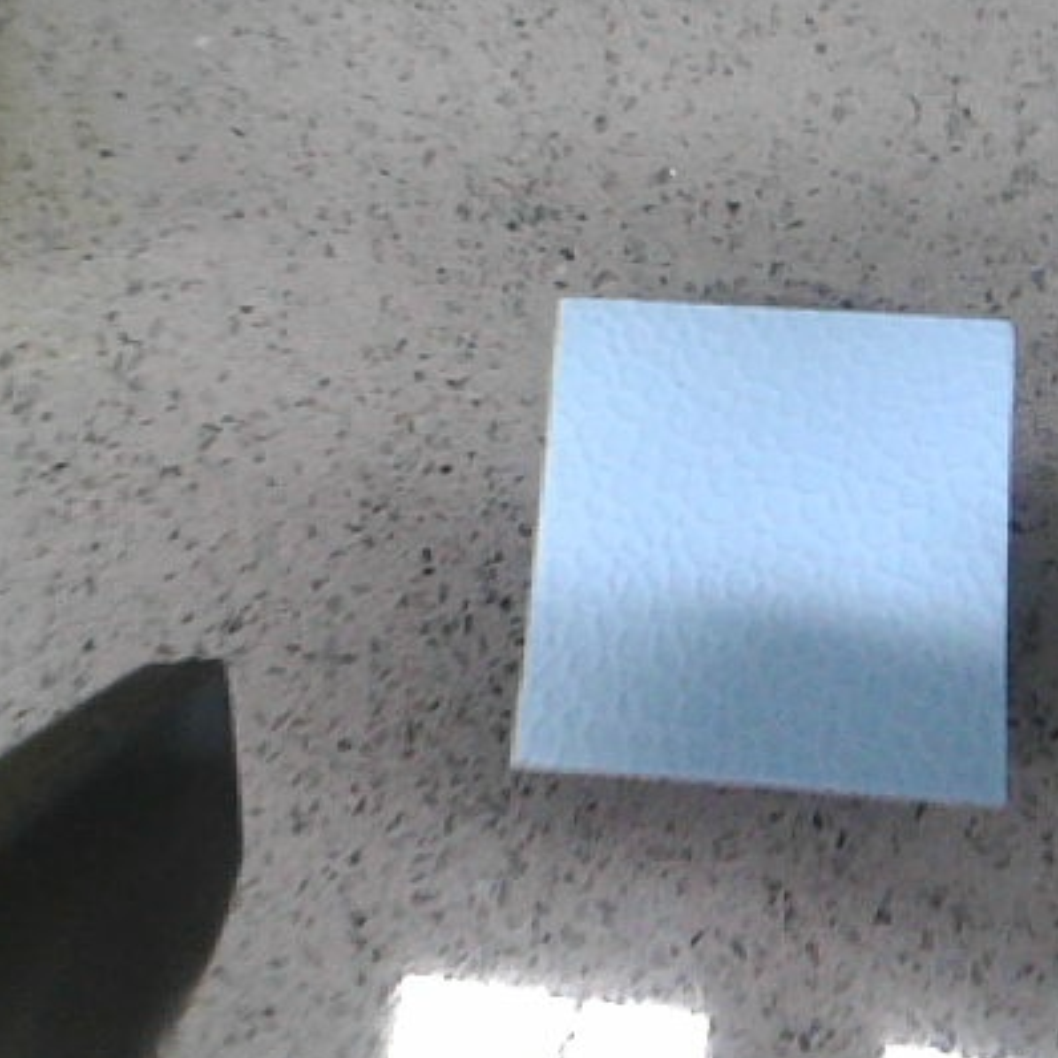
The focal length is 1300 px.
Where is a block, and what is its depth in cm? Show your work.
Pixel: (772, 575)
Endpoints: (758, 786), (785, 308)
Apparent span = √((785 − 758)² + (786 − 308)²) = 479 px
True span ≈ 6.1 cm
Distance = focal length × true span / apparent span = 1300 × 6.1 / 479 = 16.6 cm
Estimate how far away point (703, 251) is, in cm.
23.7
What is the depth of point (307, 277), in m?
0.242
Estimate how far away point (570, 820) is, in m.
0.219
